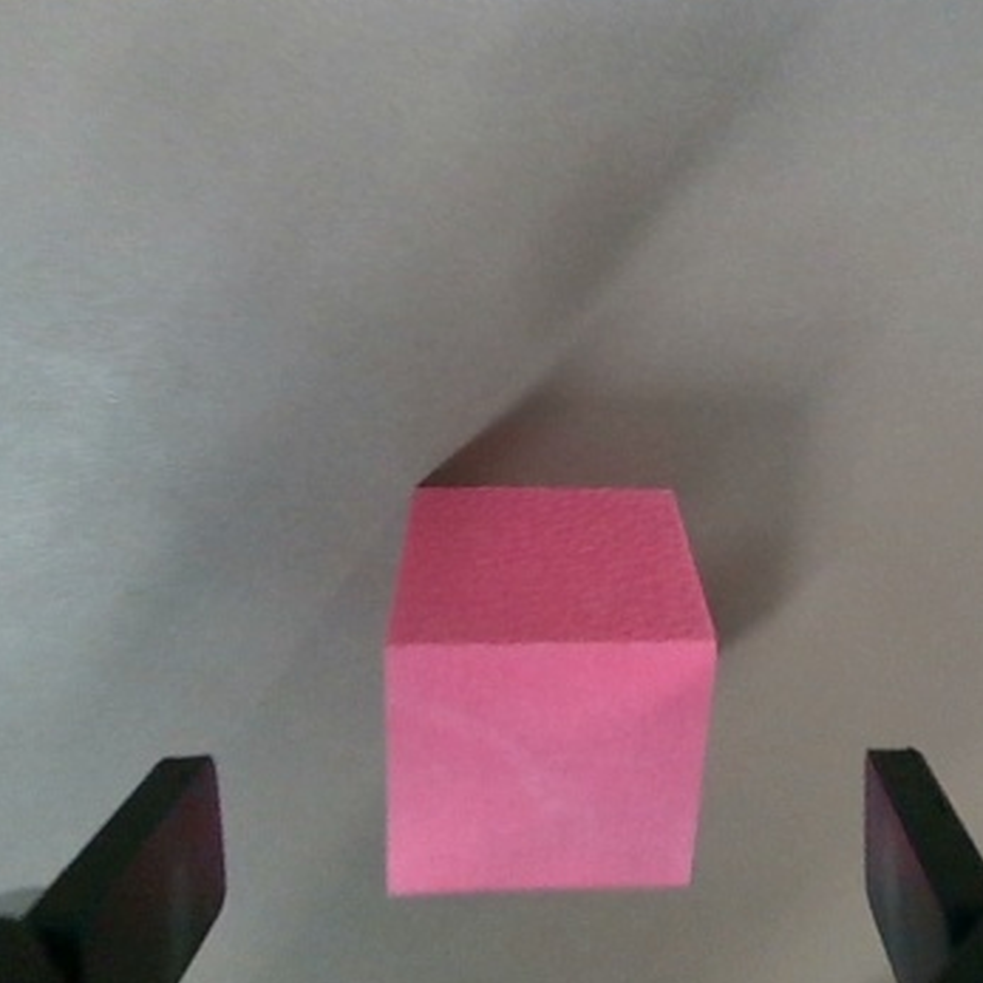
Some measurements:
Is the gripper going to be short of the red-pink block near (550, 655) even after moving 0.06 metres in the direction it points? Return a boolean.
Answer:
false
